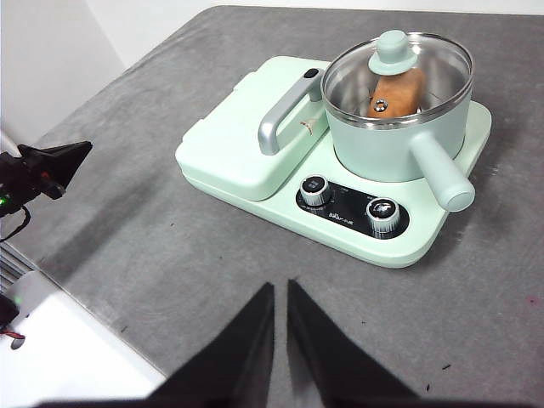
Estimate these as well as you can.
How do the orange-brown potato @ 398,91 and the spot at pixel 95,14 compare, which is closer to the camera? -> orange-brown potato @ 398,91
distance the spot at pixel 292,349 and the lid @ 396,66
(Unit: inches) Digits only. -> 13.8
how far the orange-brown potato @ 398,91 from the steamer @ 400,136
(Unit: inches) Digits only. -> 2.2
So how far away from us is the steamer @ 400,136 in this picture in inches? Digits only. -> 15.0
